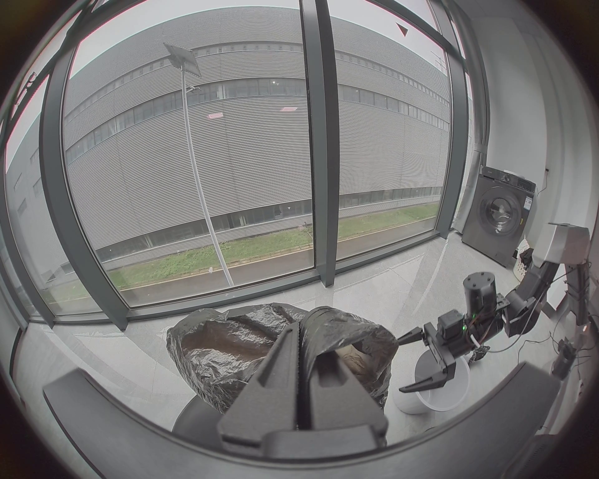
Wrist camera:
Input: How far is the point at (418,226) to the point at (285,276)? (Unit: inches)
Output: Roughly 48.3 inches in a straight line.
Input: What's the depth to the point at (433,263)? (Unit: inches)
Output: 41.3 inches or so.
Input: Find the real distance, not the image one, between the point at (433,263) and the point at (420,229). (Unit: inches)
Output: My estimate is 15.0 inches.
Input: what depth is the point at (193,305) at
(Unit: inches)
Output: I'd estimate 31.3 inches.
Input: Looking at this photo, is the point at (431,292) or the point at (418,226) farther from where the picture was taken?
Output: the point at (418,226)
